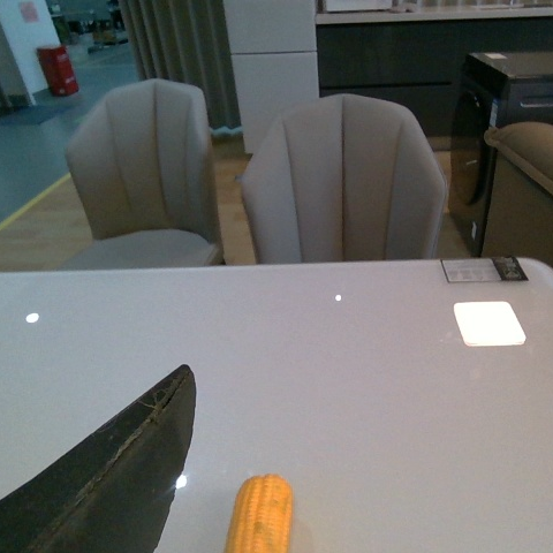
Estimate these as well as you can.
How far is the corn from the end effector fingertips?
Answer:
32.1 centimeters
